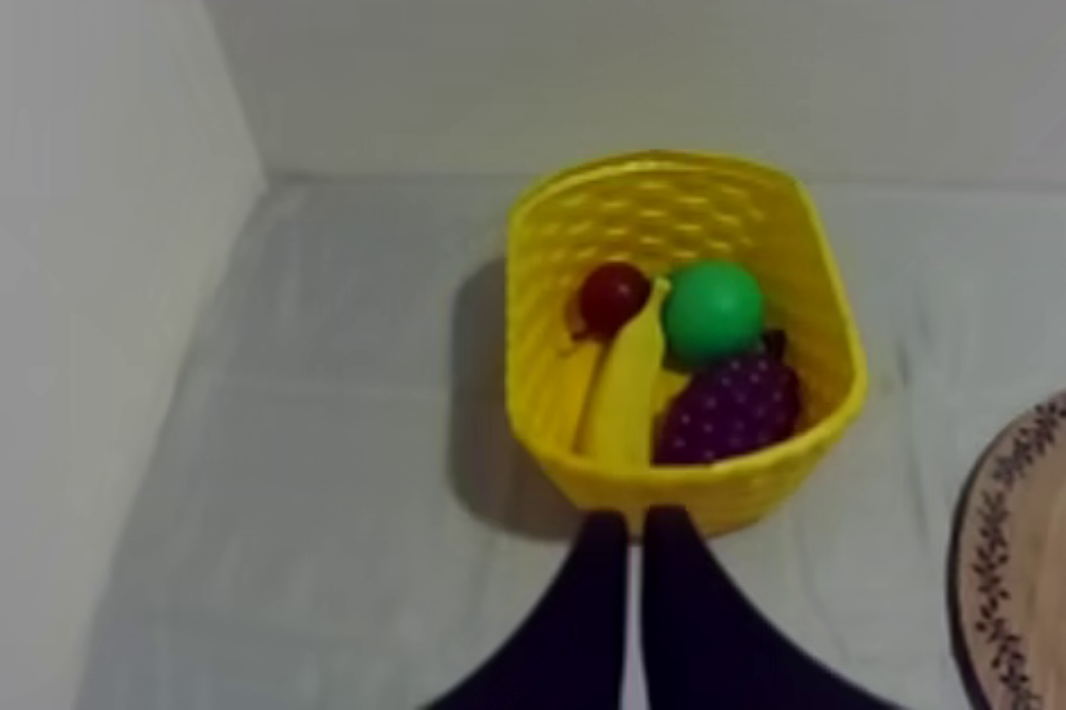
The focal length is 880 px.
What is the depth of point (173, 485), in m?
0.520
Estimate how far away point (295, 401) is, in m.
0.565
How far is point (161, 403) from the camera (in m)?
0.555
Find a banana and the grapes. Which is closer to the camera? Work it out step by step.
Banana: at (623, 392), depth ~ 53.5 cm
Grapes: at (732, 412), depth ~ 48.3 cm
Depths: 48.3 < 53.5
Closer to the camera: grapes
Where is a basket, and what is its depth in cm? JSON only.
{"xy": [759, 485], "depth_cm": 43.0}
